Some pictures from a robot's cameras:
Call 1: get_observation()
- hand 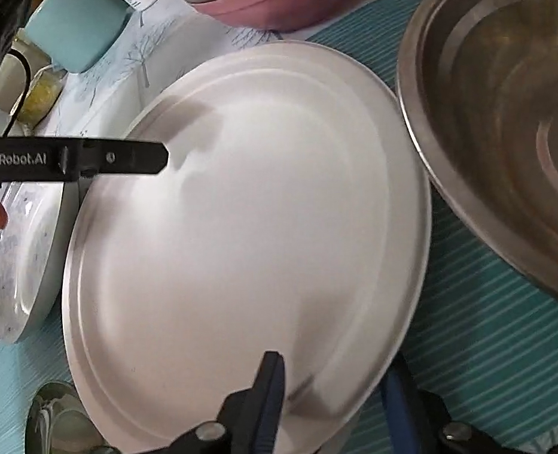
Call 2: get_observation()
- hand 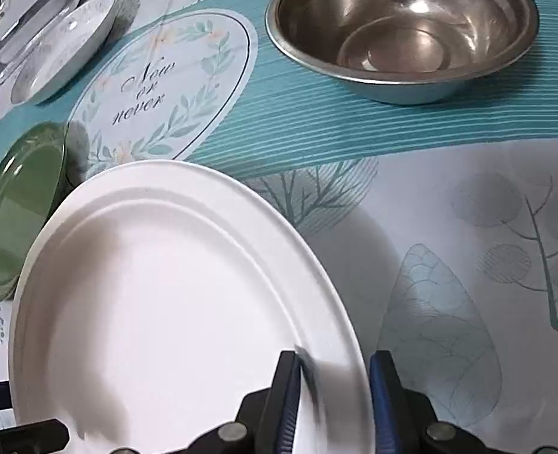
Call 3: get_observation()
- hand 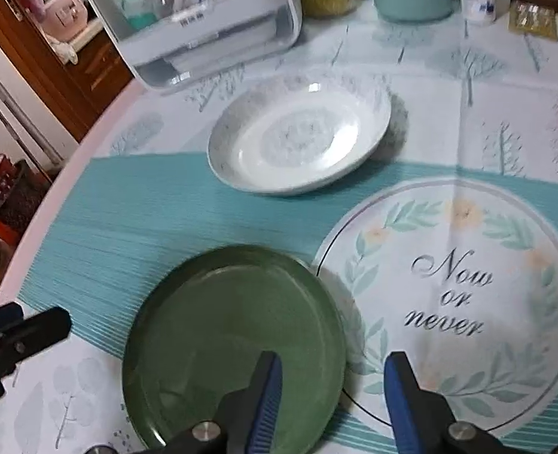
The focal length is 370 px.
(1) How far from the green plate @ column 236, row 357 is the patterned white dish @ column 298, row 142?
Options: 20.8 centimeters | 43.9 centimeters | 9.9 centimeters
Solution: 20.8 centimeters
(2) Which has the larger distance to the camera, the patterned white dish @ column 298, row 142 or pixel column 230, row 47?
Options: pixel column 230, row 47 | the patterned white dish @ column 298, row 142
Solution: pixel column 230, row 47
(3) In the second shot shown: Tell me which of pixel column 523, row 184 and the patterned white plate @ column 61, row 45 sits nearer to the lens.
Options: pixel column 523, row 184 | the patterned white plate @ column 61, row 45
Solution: pixel column 523, row 184
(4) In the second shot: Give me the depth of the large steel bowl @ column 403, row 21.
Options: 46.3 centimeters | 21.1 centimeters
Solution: 21.1 centimeters
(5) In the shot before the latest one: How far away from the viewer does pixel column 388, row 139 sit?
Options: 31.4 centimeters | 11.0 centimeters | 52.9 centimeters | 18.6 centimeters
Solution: 18.6 centimeters
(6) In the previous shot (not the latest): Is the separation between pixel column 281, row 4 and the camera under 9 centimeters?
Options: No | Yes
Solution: No
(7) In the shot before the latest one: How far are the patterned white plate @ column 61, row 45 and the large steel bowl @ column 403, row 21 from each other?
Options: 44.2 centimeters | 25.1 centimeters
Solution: 44.2 centimeters
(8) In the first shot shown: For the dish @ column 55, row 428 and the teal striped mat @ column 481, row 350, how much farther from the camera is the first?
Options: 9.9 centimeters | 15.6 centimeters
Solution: 9.9 centimeters
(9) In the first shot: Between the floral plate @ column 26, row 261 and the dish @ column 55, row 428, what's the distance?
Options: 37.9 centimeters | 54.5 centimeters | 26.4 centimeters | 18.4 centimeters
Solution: 18.4 centimeters
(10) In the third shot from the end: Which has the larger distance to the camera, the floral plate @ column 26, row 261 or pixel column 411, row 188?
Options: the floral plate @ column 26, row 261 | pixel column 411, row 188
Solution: the floral plate @ column 26, row 261
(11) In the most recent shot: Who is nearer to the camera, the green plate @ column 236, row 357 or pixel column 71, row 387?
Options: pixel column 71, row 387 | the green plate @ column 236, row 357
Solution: the green plate @ column 236, row 357
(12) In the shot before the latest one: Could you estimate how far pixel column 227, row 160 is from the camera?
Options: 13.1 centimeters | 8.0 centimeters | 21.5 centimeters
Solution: 21.5 centimeters
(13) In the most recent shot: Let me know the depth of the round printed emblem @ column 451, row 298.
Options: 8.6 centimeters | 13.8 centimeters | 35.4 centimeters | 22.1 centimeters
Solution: 22.1 centimeters
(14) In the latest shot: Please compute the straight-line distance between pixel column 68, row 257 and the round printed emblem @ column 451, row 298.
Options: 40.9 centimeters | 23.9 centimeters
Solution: 40.9 centimeters
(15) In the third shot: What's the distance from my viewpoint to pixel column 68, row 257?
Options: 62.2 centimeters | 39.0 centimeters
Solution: 39.0 centimeters
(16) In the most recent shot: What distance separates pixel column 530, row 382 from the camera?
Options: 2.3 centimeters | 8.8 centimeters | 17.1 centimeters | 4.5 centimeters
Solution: 17.1 centimeters
